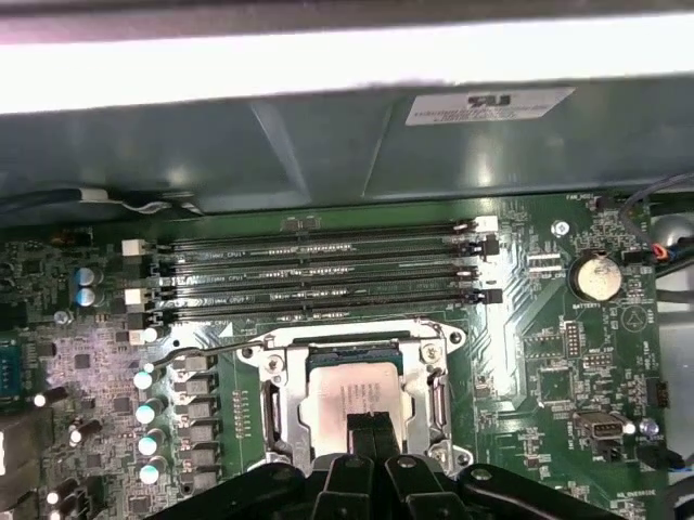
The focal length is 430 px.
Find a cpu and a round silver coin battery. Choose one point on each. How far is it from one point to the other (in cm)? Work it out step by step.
Cpu: at (351, 390), depth ≈ 18.6 cm
Round silver coin battery: at (593, 277), depth ≈ 19.1 cm
Gap in the image plane ≈ 11.9 cm
Depth gap = 19.1 - 18.6 = 0.5 cm
Straight-line distance = √(gap in the image plane² + depth gap²) = √(11.9² + 0.5²) = 11.9 cm
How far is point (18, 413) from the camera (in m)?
0.181
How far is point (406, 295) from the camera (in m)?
0.193
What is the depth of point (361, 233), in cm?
19.3
